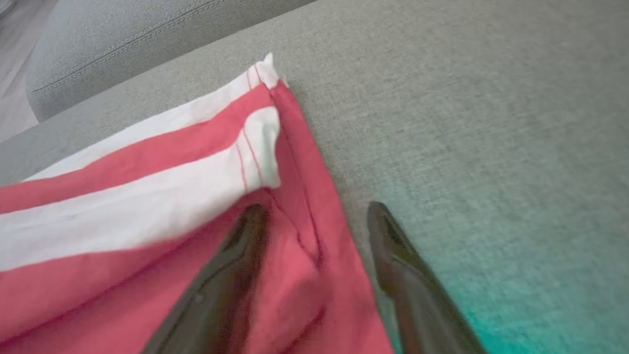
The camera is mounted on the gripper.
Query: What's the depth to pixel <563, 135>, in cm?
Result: 9.6 centimetres
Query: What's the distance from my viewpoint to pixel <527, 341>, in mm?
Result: 69 millimetres
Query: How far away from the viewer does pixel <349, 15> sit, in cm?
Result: 17.5 centimetres
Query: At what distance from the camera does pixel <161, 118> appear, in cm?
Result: 14.2 centimetres
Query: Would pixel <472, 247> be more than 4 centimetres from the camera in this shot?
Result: Yes
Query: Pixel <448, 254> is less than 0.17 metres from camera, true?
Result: Yes
